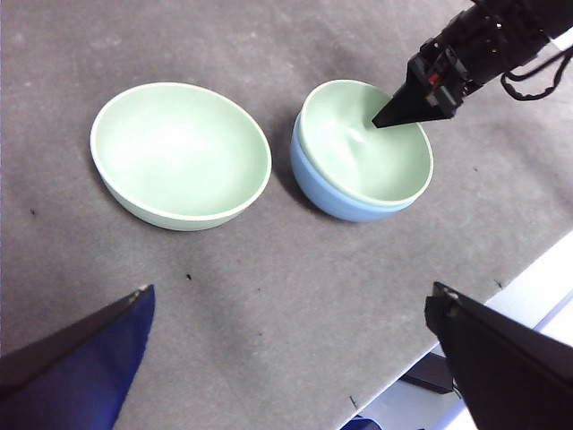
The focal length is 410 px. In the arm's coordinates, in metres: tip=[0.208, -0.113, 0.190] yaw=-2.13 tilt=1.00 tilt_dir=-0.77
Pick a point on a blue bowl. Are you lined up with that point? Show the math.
Blue bowl: at (338, 205)
Going straight down, the gripper lands at: (209, 405)
Gap right in the picture ≈ 0.090 m
Gap up in the picture ≈ 0.159 m
Picture right, in the arm's axes = (cos(yaw), sin(yaw)) = (cos(-2.13), sin(-2.13)) = (-0.531, -0.848)
Picture up, in the arm's axes = (-sin(yaw), cos(yaw)) = (0.848, -0.531)
Move = gap right × picture right + gap up × picture up = 0.090 × (-0.531, -0.848) + 0.159 × (0.848, -0.531) = (0.087, -0.161) m
New position = tip + move = (0.208, -0.113) + (0.087, -0.161) = (0.295, -0.274) m
Length of the move = √(0.087² + (-0.161)²) = 0.183 m
Lined up (within 0.02 m)? 0.183 ≥ 0.02, so no
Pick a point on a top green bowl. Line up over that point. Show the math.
Top green bowl: at (380, 166)
Going straight down, the gripper lands at: (209, 405)
Gap right in the picture ≈ 0.152 m
Gap up in the picture ≈ 0.238 m
Picture right, in the arm's axes = (cos(yaw), sin(yaw)) = (cos(-2.13), sin(-2.13)) = (-0.531, -0.848)
Picture up, in the arm's axes = (-sin(yaw), cos(yaw)) = (0.848, -0.531)
Move = gap right × picture right + gap up × picture up = 0.152 × (-0.531, -0.848) + 0.238 × (0.848, -0.531) = (0.121, -0.255) m
New position = tip + move = (0.208, -0.113) + (0.121, -0.255) = (0.329, -0.368) m
Length of the move = √(0.121² + (-0.255)²) = 0.282 m
Lined up before moving (within 0.02 m)? 0.282 ≥ 0.02, so no
